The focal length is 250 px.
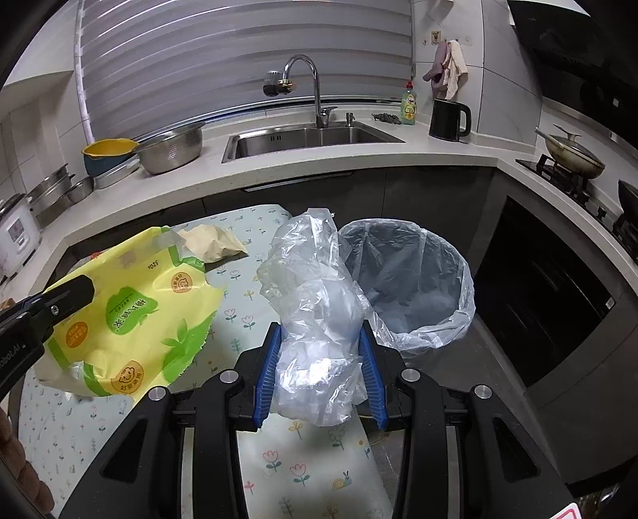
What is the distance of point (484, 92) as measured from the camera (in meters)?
0.62

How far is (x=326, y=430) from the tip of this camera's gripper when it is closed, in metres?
0.14

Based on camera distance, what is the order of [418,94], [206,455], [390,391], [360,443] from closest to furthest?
[206,455] → [390,391] → [360,443] → [418,94]

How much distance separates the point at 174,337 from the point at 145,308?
34 millimetres

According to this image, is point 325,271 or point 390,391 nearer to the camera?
point 390,391

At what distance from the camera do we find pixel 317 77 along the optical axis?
2.491ft

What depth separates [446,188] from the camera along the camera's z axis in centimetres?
74.3

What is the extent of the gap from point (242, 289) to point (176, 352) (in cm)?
22.3

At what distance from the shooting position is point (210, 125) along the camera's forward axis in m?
0.89

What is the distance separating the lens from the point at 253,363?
8.5 cm

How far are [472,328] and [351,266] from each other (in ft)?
3.19

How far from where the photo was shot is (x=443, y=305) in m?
0.42

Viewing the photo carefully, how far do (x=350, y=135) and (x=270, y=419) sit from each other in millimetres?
1046

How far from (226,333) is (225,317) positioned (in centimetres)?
2.7

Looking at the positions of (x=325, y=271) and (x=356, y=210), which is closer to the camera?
(x=325, y=271)

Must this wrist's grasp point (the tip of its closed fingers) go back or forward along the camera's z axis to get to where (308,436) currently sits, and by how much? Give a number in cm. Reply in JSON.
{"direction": "forward", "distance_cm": 6.9}

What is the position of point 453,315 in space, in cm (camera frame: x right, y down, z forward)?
(18.1, 6.5, 29.8)

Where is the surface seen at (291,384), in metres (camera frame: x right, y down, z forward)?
(-0.012, 0.047, 0.092)

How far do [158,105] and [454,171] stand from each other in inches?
49.09

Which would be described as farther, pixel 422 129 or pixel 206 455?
pixel 422 129

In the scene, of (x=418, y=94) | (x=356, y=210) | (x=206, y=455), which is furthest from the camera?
(x=418, y=94)

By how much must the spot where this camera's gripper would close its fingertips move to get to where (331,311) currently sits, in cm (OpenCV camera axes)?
(0.4, -1.8, -2.7)

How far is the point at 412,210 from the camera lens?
0.77 meters

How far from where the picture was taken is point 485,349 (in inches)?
38.04

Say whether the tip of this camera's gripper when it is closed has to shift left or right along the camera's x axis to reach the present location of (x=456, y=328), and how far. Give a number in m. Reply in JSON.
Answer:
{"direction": "right", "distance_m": 0.172}

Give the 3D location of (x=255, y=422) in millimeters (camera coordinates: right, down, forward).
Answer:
(-19, 46, 61)

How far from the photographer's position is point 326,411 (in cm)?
8.9
